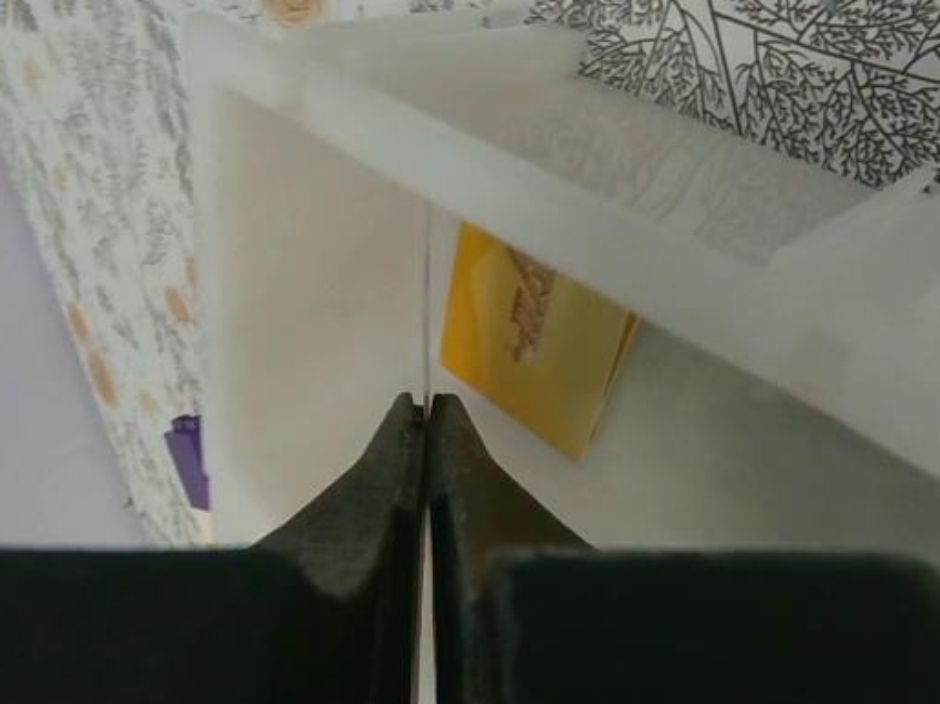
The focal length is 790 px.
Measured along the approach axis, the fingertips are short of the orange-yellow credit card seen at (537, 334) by 4.4cm.
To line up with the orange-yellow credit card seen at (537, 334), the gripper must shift right.
